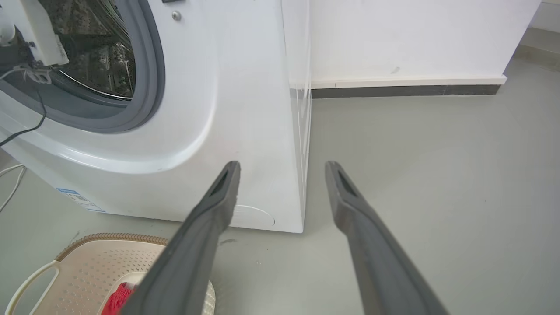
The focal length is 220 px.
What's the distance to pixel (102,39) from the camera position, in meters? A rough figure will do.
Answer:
0.57 meters
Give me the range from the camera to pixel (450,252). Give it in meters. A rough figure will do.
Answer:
0.43 meters
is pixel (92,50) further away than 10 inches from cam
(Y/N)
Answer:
Y
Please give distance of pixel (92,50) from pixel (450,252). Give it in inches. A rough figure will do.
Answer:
38 inches
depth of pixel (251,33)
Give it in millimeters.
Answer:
185 millimeters
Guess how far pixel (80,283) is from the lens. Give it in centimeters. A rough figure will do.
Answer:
40 centimeters
